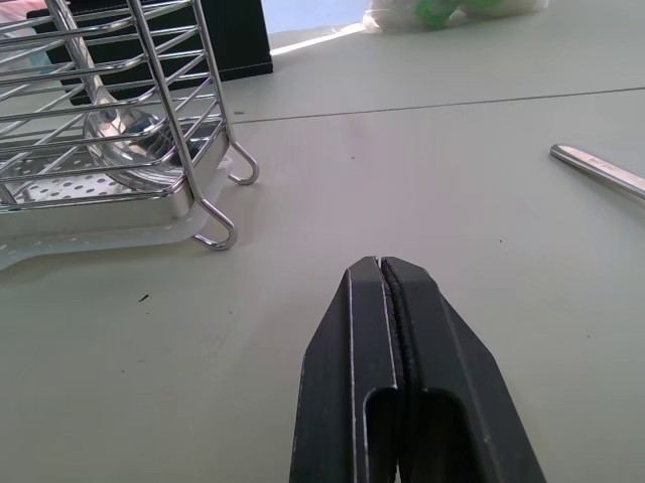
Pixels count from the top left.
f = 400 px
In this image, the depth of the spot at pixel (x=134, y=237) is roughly 15.9cm.
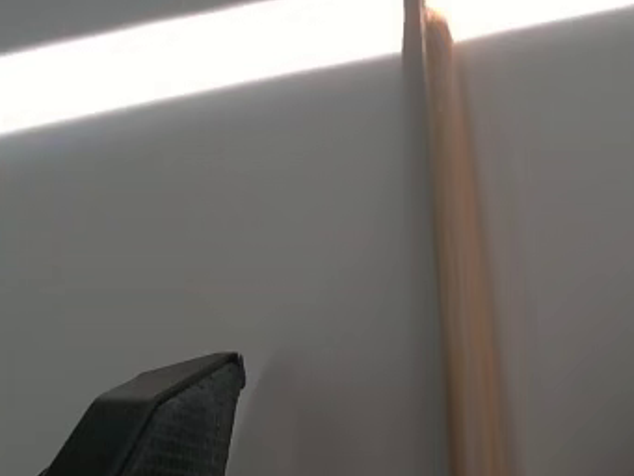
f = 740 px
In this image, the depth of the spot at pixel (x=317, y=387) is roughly 10.6cm.
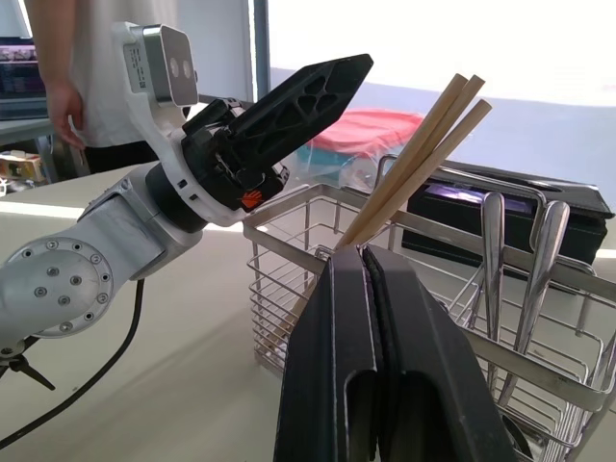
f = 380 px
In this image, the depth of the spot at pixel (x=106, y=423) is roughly 26.9cm.
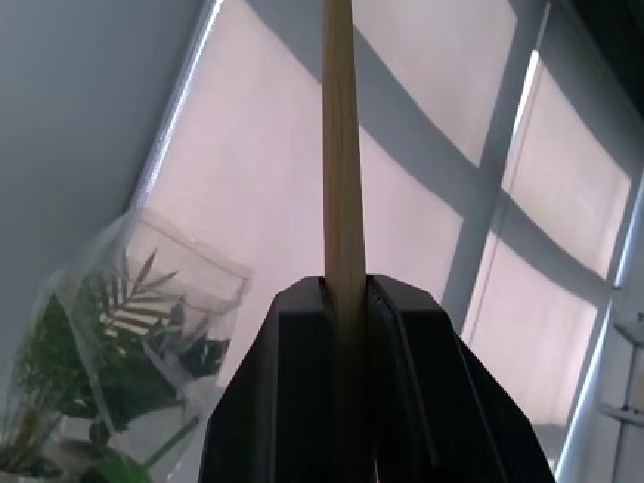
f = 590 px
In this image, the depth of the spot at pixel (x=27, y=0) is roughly 76.0cm.
